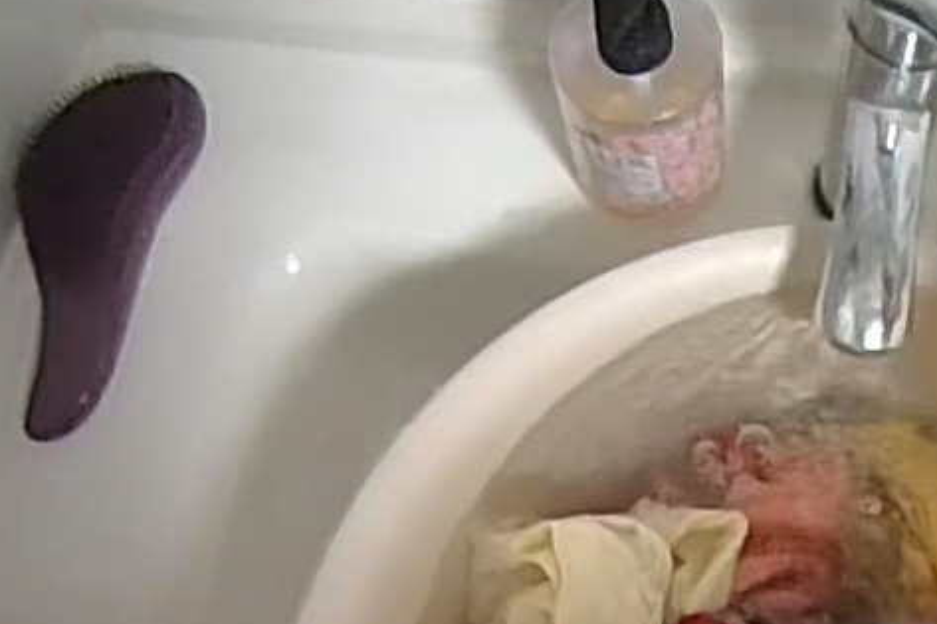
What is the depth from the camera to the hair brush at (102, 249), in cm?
64.9
